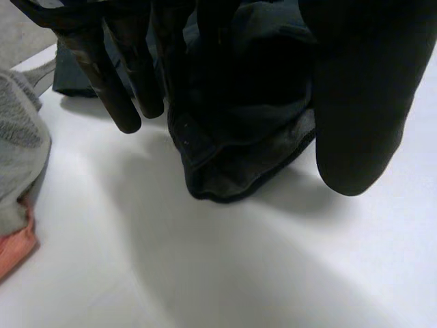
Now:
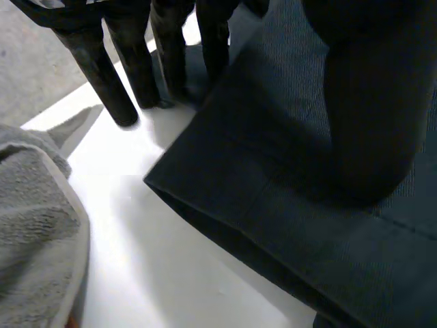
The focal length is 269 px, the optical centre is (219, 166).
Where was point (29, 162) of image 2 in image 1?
[1, 89]
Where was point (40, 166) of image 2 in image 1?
[10, 93]
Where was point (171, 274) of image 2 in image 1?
[108, 172]
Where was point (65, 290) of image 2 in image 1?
[23, 181]
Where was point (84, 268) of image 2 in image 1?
[40, 170]
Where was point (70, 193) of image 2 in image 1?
[36, 117]
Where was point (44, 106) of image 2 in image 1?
[24, 56]
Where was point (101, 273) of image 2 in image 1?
[54, 174]
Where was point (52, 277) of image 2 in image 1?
[13, 174]
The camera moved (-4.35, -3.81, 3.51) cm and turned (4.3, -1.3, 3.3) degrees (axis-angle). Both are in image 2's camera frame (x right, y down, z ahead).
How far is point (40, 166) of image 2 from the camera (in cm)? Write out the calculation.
In image 1: (10, 93)
Lens distortion: small
Corrected for the turn = (10, 93) rotated by (-4.3, 1.3, -3.3) degrees = (20, 127)
Shift in y = 127 - 166 = -39 px
Pixels from centre = 127 - 166 = -39 px
Depth = (focal length × move down - pixels from centre × move ahead) / shift = (269 × (-3.81) - (-39) × 3.51) / (-39) = (-1024.89 - (-136.89)) / (-39) = -888 / (-39) = 22.8 cm
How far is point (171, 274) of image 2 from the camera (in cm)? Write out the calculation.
In image 1: (108, 172)
Lens distortion: small
Corrected for the turn = (108, 172) rotated by (-4.3, 1.3, -3.3) degrees = (116, 198)
Shift in y = 198 - 274 = -76 px
Pixels from centre = 198 - 166 = 32 px
Depth = (focal length × move down - pixels from centre × move ahead) / shift = (269 × (-3.81) - 32 × 3.51) / (-76) = (-1024.89 - 112.32) / (-76) = -1137.21 / (-76) = 15.0 cm
